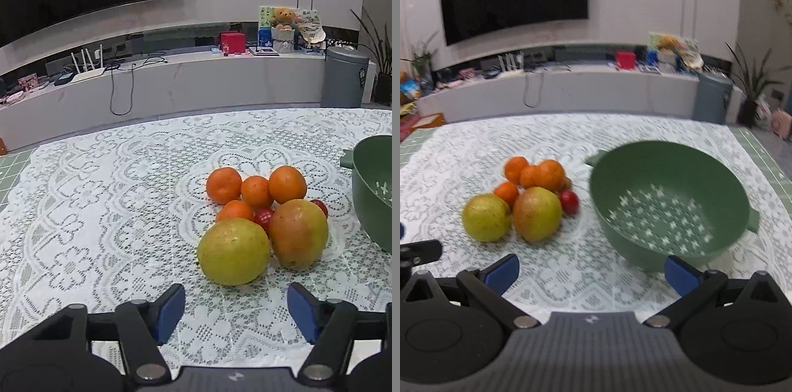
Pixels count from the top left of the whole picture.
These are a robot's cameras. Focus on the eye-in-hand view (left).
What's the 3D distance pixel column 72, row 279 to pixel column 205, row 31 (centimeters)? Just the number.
173
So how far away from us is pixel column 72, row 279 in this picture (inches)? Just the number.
12
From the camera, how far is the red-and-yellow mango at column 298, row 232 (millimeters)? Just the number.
254
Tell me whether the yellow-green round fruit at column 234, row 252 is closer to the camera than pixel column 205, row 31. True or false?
True.
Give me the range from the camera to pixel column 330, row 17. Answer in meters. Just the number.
1.48
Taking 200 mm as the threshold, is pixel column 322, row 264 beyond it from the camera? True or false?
True.
